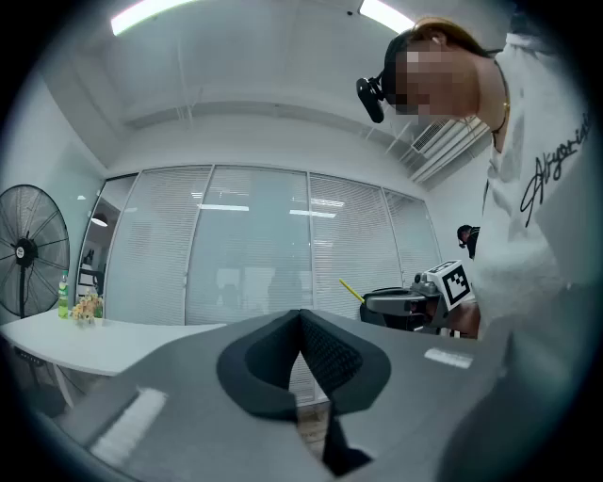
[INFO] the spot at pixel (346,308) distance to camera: 1.216 m.
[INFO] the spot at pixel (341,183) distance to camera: 1.693 m.
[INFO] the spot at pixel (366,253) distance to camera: 1.456 m.
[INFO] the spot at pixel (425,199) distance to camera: 2.181 m.
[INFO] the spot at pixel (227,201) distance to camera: 1.274 m.
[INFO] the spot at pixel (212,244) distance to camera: 1.125 m.
